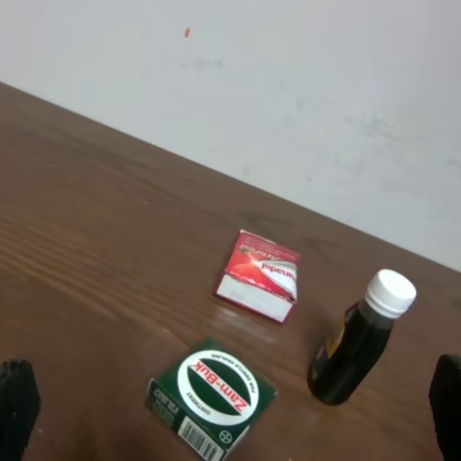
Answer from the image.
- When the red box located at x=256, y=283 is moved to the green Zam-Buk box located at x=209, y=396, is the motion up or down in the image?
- down
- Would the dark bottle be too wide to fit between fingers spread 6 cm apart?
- no
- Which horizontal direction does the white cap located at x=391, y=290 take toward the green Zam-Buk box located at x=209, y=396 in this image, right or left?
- left
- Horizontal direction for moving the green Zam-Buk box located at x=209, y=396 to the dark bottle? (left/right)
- right
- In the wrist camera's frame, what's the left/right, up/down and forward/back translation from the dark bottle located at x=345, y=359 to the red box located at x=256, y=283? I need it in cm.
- left: 6 cm, then up: 5 cm, then forward: 6 cm
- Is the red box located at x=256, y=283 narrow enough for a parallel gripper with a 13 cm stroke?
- yes
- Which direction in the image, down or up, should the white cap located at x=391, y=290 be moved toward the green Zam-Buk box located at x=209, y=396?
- down
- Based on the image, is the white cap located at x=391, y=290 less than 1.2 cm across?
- no
